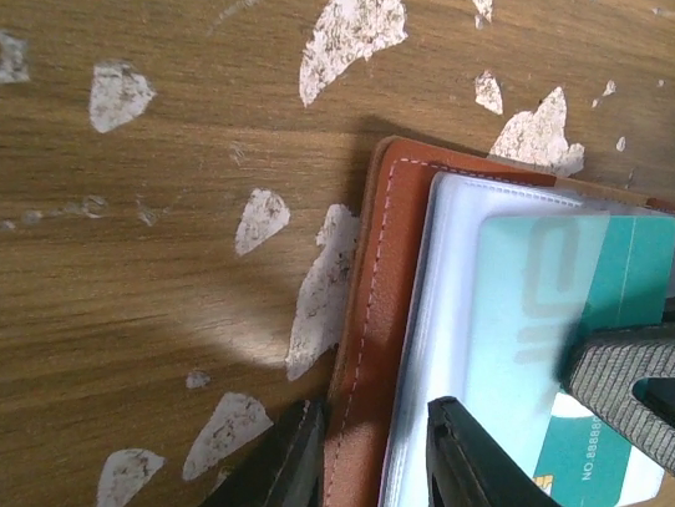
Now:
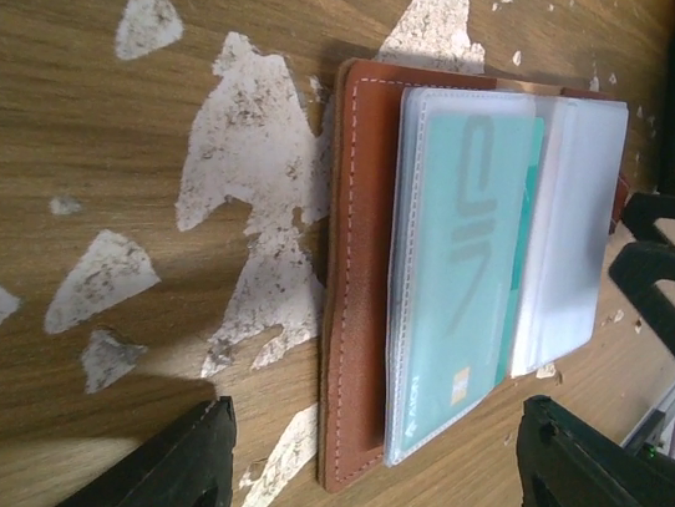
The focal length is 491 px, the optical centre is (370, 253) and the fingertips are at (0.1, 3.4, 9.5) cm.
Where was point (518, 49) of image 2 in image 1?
[622, 134]
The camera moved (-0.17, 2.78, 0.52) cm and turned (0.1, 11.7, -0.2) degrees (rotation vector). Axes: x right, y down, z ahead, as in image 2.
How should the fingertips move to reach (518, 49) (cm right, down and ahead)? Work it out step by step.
In image 1: (622, 134)
Lens distortion: small
Without the rotation = (622, 134) rotated by (-0.1, -11.7, 0.2) degrees = (506, 145)
Parallax in y = 145 - 49 = 96 px
Pixels from centre = 145 - 253 = -108 px
Depth = (focal length * move down - pixels from centre * move ahead) / parallax = (491 * 2.78 - (-108) * 0.52) / 96 = (1364.98 - (-56.16)) / 96 = 1421.14 / 96 = 14.8 cm
Right of the camera = (x - centre x) * depth / focal length = (518 - 370) * 14.8 / 491 = 4.5 cm
Down from the camera = (y - centre y) * depth / focal length = (49 - 253) * 14.8 / 491 = -6.1 cm
Offset = (right, down, depth) - fingertips = (4.5, -6.1, 14.8) - (0.1, 3.4, 9.5) = (4.4, -9.5, 5.3) cm
Would closing now pinch that exact spot? no
